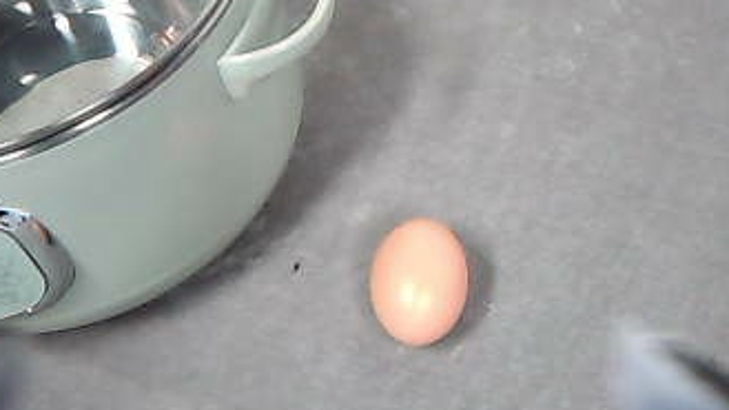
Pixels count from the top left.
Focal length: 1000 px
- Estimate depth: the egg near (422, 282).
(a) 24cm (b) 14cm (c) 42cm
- c
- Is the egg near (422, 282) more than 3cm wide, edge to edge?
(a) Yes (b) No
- a
